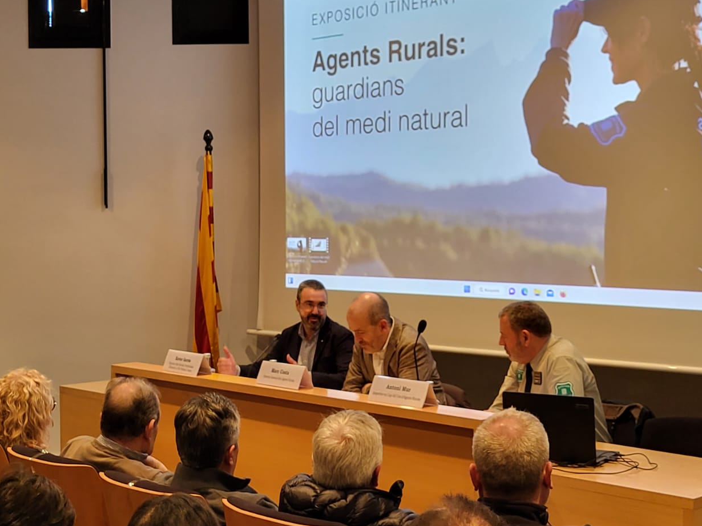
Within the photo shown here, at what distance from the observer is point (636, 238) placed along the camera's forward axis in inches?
183

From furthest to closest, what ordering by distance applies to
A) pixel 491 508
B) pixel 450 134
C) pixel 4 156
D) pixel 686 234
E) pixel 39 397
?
1. pixel 4 156
2. pixel 450 134
3. pixel 686 234
4. pixel 39 397
5. pixel 491 508

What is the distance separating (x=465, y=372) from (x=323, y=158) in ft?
5.69

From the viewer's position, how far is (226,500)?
7.77 feet

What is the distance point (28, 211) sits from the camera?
6.54m

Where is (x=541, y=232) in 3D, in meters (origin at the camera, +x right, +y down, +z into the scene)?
(1.05, -0.17, 5.07)

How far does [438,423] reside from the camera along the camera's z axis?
334 centimetres

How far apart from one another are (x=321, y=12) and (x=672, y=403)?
3359mm

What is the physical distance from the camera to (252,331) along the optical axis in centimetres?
677

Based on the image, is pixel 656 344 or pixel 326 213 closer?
pixel 656 344

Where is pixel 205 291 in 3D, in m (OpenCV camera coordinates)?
(-1.06, 0.20, 6.63)

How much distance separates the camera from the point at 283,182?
21.6 ft

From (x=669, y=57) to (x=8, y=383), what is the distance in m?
3.34

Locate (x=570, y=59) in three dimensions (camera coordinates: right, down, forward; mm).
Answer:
(1166, -1082, 4870)

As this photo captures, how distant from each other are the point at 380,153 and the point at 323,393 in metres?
2.41

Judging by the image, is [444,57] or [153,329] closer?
[444,57]

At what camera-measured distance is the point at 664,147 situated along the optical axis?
452 centimetres

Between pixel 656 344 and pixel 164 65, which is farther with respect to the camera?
pixel 164 65

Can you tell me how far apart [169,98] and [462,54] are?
2436mm

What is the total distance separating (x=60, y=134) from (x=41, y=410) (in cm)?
380

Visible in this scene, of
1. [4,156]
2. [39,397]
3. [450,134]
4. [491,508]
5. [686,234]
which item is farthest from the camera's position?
[4,156]

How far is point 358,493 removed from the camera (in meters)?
2.34

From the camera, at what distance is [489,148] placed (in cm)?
529
